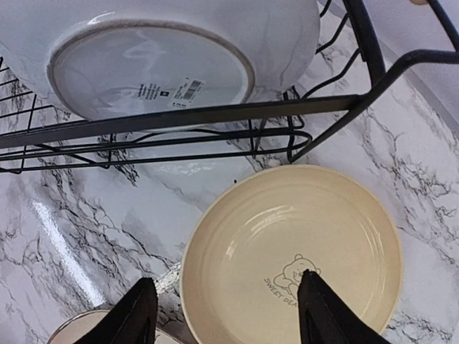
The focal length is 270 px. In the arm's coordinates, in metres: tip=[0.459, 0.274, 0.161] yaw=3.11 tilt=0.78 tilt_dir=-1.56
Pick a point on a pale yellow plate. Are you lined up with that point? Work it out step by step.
Pale yellow plate: pixel (288, 221)
Going straight down, the gripper lands at: (231, 260)
Gap right in the picture ≈ 0.051 m
Gap up in the picture ≈ 0.034 m
Picture right, in the arm's axes = (cos(yaw), sin(yaw)) = (cos(3.11), sin(3.11)) = (-1.000, 0.032)
Picture up, in the arm's axes = (-sin(yaw), cos(yaw)) = (-0.032, -1.000)
Move = gap right × picture right + gap up × picture up = 0.051 × (-1.000, 0.032) + 0.034 × (-0.032, -1.000) = (-0.052, -0.032) m
Target = tip + move = (0.459, 0.274) + (-0.052, -0.032) = (0.407, 0.242) m
Distance to move = √((-0.052)² + (-0.032)²) = 0.061 m
Lined up (within 0.02 m)? 0.061 ≥ 0.02, so no
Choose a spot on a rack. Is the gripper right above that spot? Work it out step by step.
Rack: pixel (46, 137)
Going straight down, the gripper lands at: (231, 260)
Gap right in the picture ≈ -0.092 m
Gap up in the picture ≈ 0.064 m
Picture right, in the arm's axes = (cos(yaw), sin(yaw)) = (cos(3.11), sin(3.11)) = (-1.000, 0.032)
Picture up, in the arm's axes = (-sin(yaw), cos(yaw)) = (-0.032, -1.000)
Move = gap right × picture right + gap up × picture up = -0.092 × (-1.000, 0.032) + 0.064 × (-0.032, -1.000) = (0.090, -0.067) m
Target = tip + move = (0.459, 0.274) + (0.090, -0.067) = (0.549, 0.207) m
Distance to move = √(0.090² + (-0.067)²) = 0.112 m
Lined up (within 0.02 m)? 0.112 ≥ 0.02, so no
